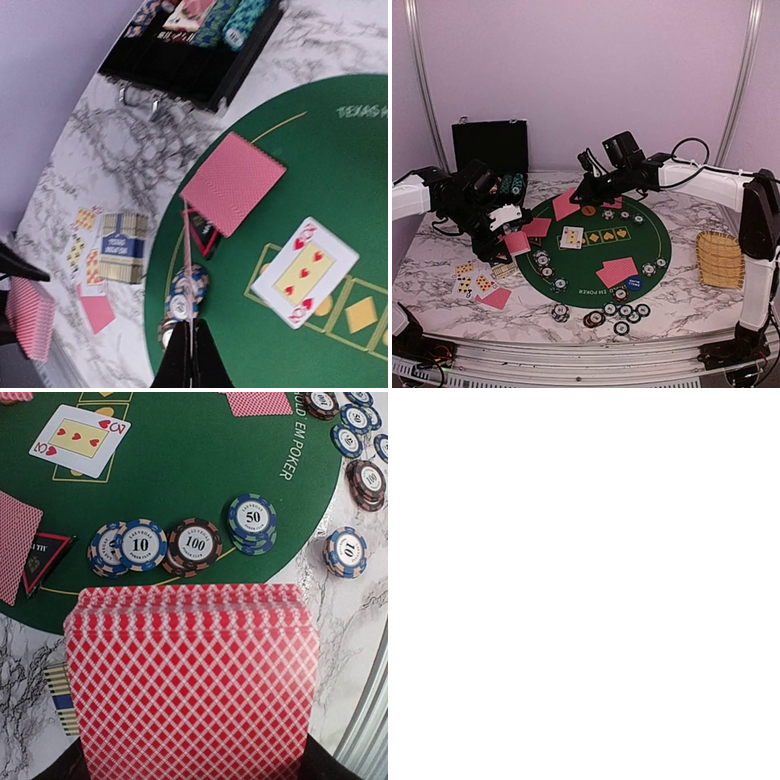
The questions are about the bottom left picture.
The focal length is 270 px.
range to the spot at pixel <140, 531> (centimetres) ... 20.0
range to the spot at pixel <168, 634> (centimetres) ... 5.8
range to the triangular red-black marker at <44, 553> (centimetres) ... 20.3
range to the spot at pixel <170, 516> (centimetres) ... 21.7
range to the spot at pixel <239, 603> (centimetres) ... 6.2
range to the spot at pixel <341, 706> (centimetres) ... 22.1
